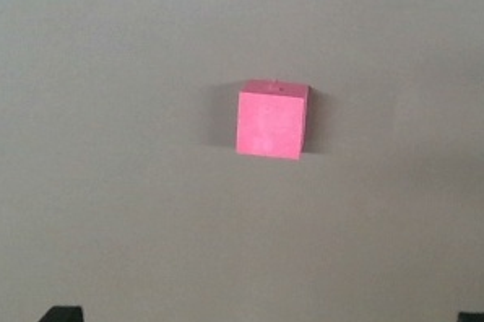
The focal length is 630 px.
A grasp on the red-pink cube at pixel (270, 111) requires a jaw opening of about 61 millimetres.
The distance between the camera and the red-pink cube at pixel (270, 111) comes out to 577 millimetres.
